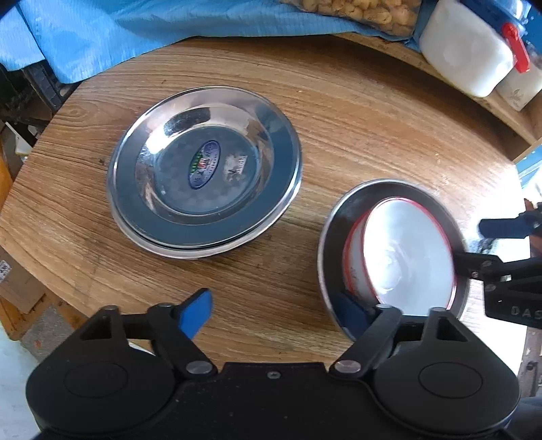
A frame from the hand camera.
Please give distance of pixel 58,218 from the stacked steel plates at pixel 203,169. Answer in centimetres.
17.3 cm
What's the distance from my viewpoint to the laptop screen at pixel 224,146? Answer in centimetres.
I can't tell, because I don't see any laptop screen.
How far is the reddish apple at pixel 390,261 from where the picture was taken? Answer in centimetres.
I can't see the reddish apple here.
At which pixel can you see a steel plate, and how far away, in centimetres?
330,237, 15.3 cm
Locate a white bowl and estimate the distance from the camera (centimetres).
407,250, 15.7 cm
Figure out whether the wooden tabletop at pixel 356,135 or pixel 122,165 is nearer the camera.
pixel 122,165
